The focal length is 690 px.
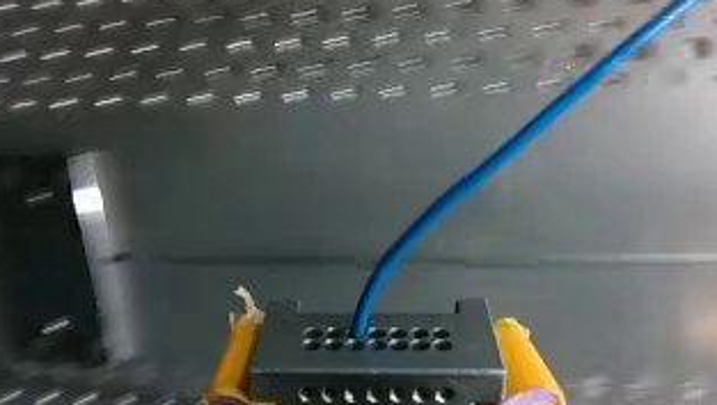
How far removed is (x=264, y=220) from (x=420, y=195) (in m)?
0.067

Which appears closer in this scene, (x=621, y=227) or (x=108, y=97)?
(x=621, y=227)

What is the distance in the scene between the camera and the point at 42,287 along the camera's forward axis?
0.313 m

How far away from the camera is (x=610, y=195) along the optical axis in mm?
266

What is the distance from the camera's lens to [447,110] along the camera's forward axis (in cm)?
27.0

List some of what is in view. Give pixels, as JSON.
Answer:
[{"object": "grey connector", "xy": [376, 358]}]

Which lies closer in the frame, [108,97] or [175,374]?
[108,97]

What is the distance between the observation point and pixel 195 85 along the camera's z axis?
286 millimetres

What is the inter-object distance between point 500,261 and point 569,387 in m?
0.061

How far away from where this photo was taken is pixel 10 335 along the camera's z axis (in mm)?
322

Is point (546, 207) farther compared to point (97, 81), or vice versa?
point (97, 81)

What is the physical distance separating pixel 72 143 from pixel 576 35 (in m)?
0.210

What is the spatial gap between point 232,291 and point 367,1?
5.29 inches

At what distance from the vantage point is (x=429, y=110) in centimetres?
27.2

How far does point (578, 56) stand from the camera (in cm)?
25.8

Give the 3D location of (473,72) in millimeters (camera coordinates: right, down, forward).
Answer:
(44, -50, 266)

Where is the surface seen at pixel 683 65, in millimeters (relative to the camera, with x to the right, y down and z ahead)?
(118, -50, 253)

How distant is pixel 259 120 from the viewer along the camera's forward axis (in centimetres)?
28.4
